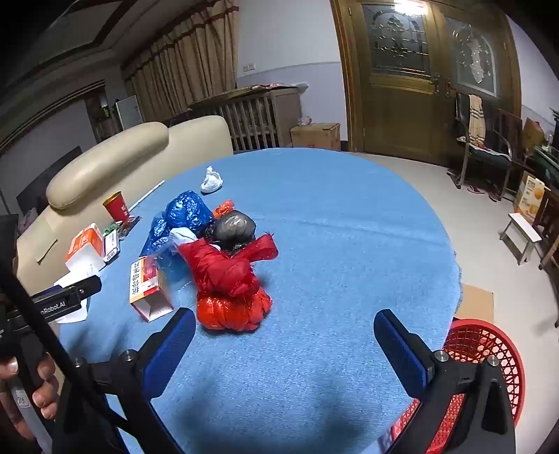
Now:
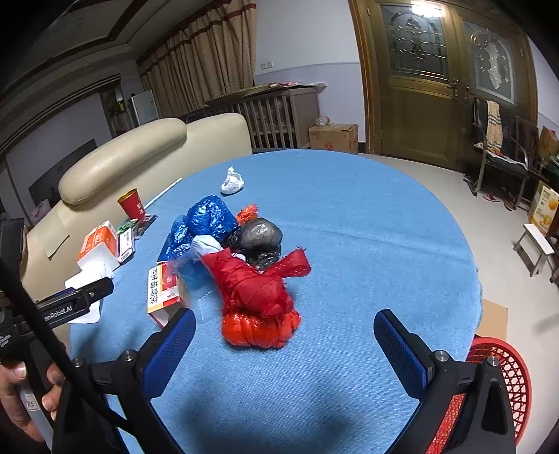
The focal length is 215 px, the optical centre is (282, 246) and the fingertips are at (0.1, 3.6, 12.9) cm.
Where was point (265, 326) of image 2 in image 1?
[235, 307]
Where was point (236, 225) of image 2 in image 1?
[212, 218]
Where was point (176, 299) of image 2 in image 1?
[156, 288]
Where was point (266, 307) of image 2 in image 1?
[233, 287]
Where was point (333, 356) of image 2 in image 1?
[305, 337]
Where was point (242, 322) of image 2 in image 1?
[214, 305]
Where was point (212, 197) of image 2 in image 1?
[188, 192]
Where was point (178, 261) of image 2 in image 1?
[157, 252]
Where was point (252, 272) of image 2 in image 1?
[222, 256]
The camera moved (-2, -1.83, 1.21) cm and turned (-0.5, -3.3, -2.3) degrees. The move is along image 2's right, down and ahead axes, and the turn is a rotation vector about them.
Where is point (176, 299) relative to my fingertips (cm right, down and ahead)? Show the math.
Match in image 1: (156, 288)
Lens distortion: significant, but it mostly cancels in the depth
Corrected for the turn = (156, 288) rotated by (0.5, 3.3, 2.3) degrees = (171, 280)
Shift in y = 280 - 299 = -19 px
Pixels from centre = 280 - 246 = 34 px
Depth = (focal length · move down - pixels from centre · move ahead) / shift = (215 · (-1.83) - 34 · 1.21) / (-19) = (-393.45 - 41.14) / (-19) = -434.59 / (-19) = 22.9 cm
Right of the camera ≈ -12.6 cm
Down from the camera ≈ 6.4 cm
Offset = (right, down, depth) - fingertips = (-12.6, 6.4, 22.9) - (0.1, 3.6, 12.9) = (-12.7, 2.8, 10.0) cm
Is that point where the fingertips would close? no
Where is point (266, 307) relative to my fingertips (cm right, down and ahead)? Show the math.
Match in image 1: (233, 287)
Lens distortion: small
Corrected for the turn = (233, 287) rotated by (0.5, 3.3, 2.3) degrees = (244, 283)
Shift in y = 283 - 307 = -24 px
Pixels from centre = 283 - 246 = 37 px
Depth = (focal length · move down - pixels from centre · move ahead) / shift = (215 · (-1.83) - 37 · 1.21) / (-24) = (-393.45 - 44.77) / (-24) = -438.22 / (-24) = 18.3 cm
Right of the camera = (x - centre x) · depth / focal length = (266 - 282) · 18.3 / 215 = -1.4 cm
Down from the camera = (y - centre y) · depth / focal length = (307 - 246) · 18.3 / 215 = 5.2 cm
Offset = (right, down, depth) - fingertips = (-1.4, 5.2, 18.3) - (0.1, 3.6, 12.9) = (-1.5, 1.6, 5.4) cm
Is that point where the fingertips would close? no
